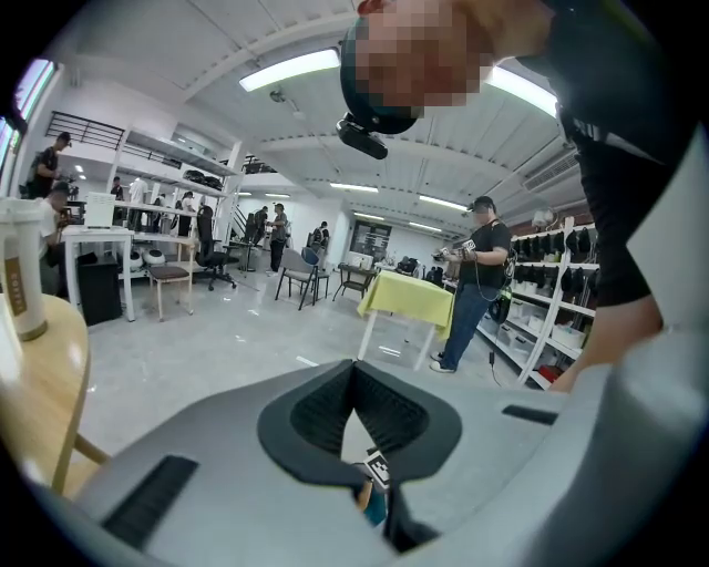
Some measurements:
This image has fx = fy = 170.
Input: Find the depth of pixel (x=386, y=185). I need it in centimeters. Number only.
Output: 422.7
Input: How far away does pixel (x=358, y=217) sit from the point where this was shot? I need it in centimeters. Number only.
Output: 482.6
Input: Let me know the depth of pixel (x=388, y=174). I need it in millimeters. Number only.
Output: 3558
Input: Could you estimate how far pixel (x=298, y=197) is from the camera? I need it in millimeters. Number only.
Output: 4743
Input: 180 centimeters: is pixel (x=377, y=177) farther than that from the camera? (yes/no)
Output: yes
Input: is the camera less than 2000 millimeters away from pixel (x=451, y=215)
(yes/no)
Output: no
